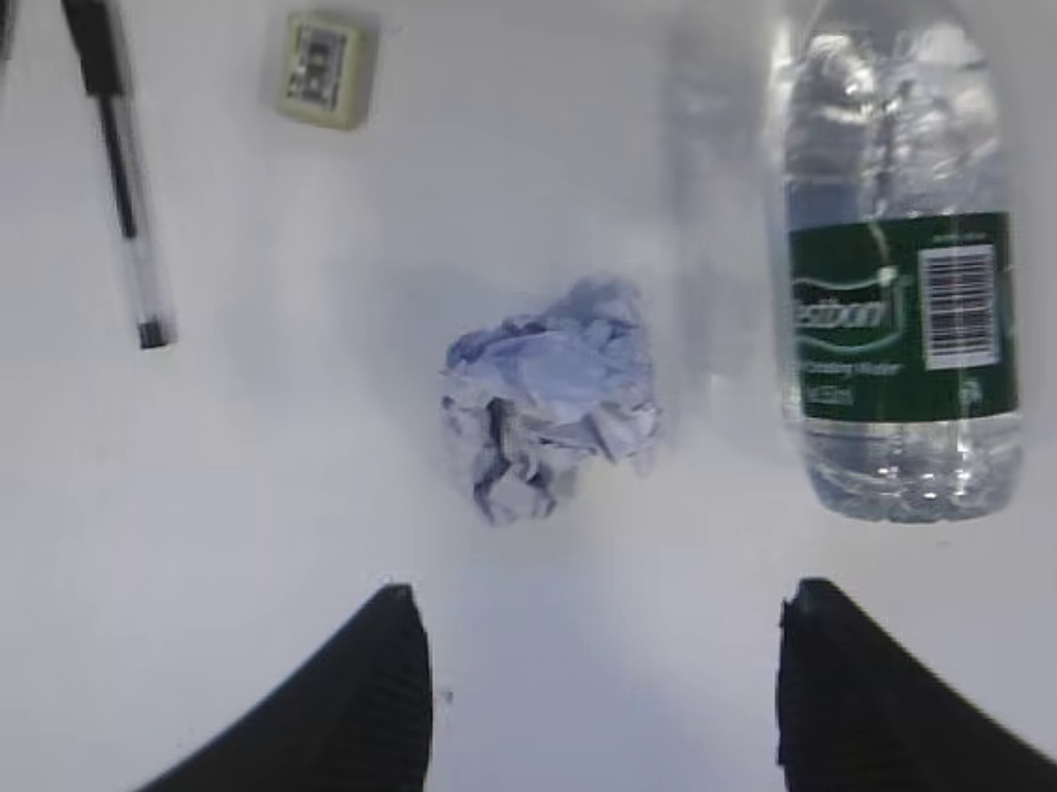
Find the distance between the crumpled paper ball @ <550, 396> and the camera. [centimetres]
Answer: ~23.7 centimetres
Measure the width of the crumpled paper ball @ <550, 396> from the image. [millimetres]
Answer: ~69 millimetres
